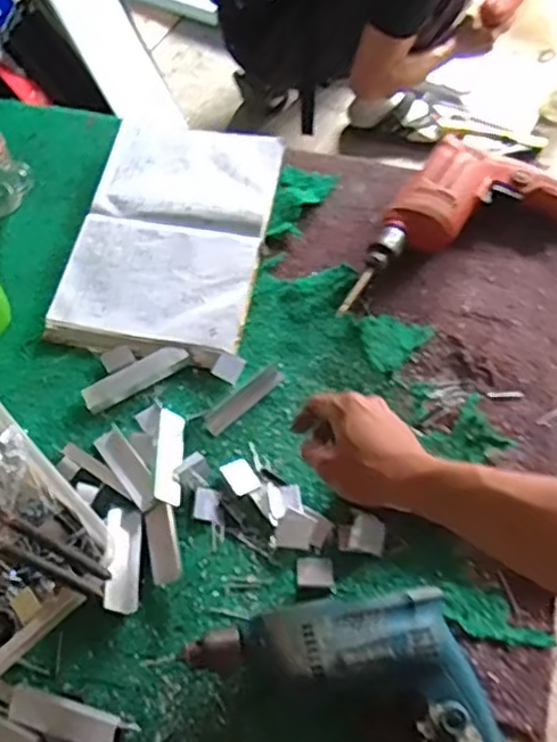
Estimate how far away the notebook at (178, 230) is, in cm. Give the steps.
Edges: (189, 129), (138, 350)
Physical size ≈ 26.0 cm
Size in pixels = √((189 - 138)² + (350 - 129)²) = 227 px
Focal length ≈ 730 px
Distance from the camera = focal length × physical size / size in pixels = 730 × 26.0 / 227 = 83.6 cm
